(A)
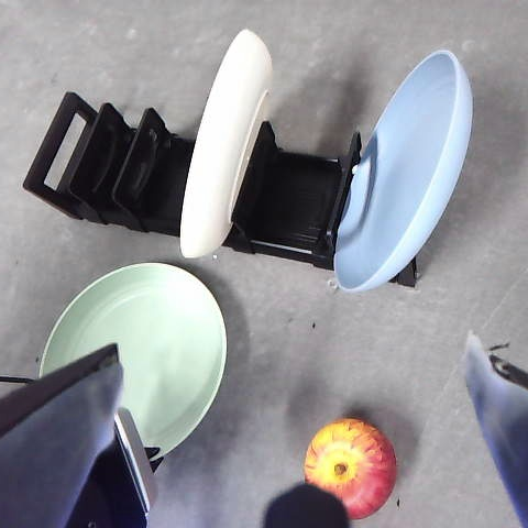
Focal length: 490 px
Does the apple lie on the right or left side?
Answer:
right
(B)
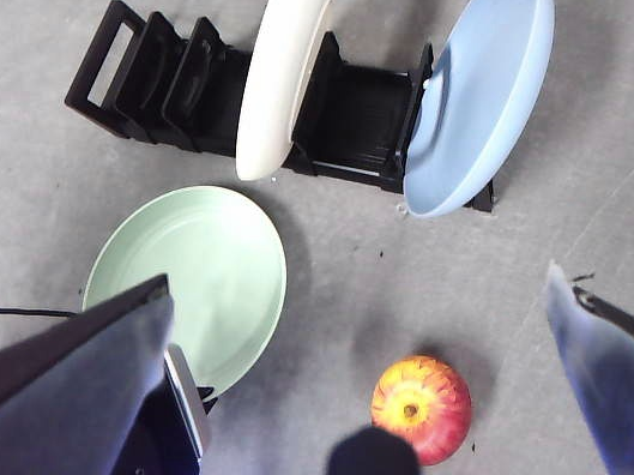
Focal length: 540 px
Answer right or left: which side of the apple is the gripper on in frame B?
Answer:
left
